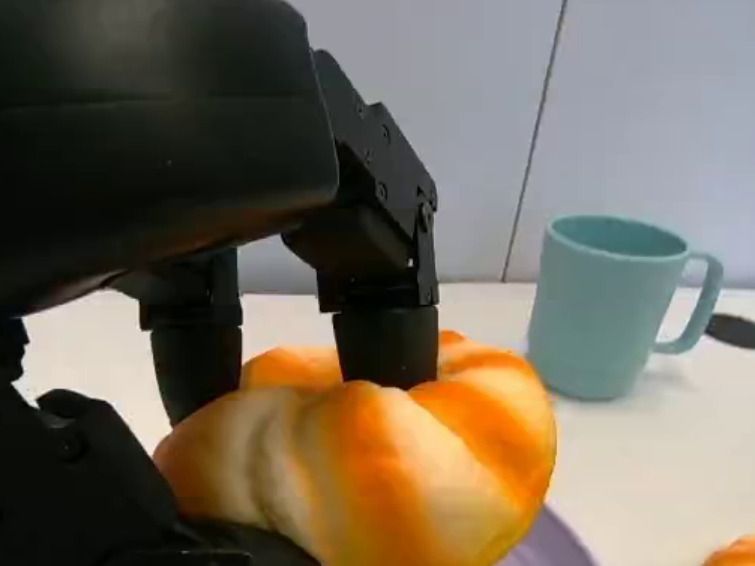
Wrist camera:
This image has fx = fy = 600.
Before I do anything, I need to know how wide the mug is. Measure in mm. Answer in JSON.
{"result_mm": 106}
